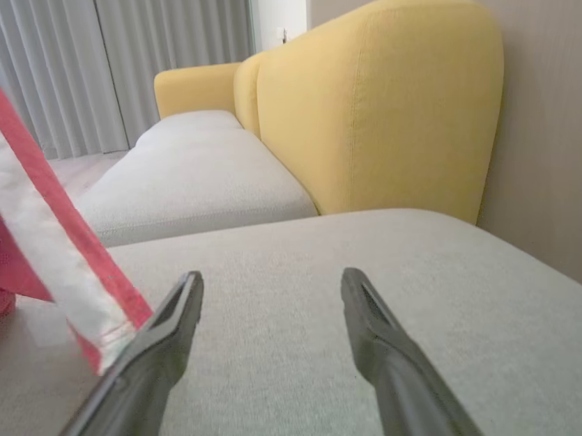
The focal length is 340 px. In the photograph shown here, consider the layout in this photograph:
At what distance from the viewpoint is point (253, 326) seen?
282mm

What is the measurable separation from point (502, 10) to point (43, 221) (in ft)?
2.630

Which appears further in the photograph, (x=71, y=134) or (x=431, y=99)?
(x=71, y=134)

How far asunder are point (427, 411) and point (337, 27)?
0.737 m

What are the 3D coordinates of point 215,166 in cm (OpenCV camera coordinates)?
(-20.2, -13.4, 91.4)

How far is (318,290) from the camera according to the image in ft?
1.074

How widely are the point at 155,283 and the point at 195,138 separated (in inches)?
42.71

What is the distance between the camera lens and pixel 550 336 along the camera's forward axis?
10.70 inches

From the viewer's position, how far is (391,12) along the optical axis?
595 millimetres

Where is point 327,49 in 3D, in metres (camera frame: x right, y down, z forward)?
(0.067, -0.318, 0.691)

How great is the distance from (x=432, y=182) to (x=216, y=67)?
2548mm

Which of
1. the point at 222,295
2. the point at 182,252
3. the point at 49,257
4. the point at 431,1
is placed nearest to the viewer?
the point at 49,257

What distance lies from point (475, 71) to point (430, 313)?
503 millimetres

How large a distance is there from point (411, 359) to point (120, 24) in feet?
13.274

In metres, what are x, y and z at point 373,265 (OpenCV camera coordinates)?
(0.088, 0.051, 0.373)

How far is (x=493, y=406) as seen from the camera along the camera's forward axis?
0.702 ft

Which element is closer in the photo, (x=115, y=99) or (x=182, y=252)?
(x=182, y=252)

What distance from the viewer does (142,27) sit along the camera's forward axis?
3334 millimetres

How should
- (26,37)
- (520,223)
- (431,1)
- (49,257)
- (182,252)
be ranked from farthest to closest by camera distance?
(26,37) > (520,223) > (431,1) > (182,252) > (49,257)

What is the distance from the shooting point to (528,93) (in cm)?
62.6

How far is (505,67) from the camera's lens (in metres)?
0.664

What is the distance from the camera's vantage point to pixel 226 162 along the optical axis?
3.145ft
